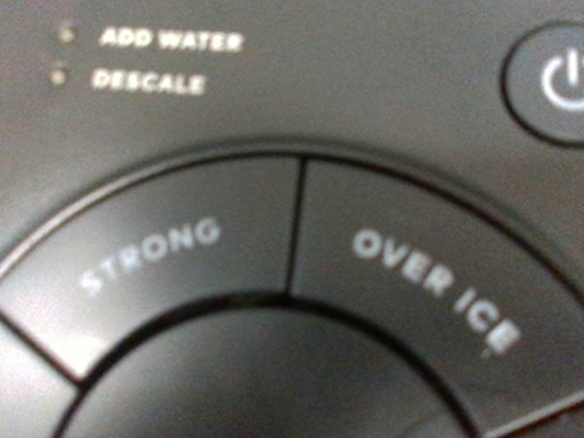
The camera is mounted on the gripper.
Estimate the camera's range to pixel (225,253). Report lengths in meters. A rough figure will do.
It's roughly 0.05 m from the lens.
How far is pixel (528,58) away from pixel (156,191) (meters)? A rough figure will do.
Straight line: 0.04 m.
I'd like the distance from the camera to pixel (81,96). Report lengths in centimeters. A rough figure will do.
It's roughly 6 cm from the lens.
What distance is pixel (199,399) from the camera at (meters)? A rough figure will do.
Somewhere near 0.05 m.
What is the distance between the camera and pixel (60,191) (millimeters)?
Its depth is about 57 mm.
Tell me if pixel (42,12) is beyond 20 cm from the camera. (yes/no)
No.
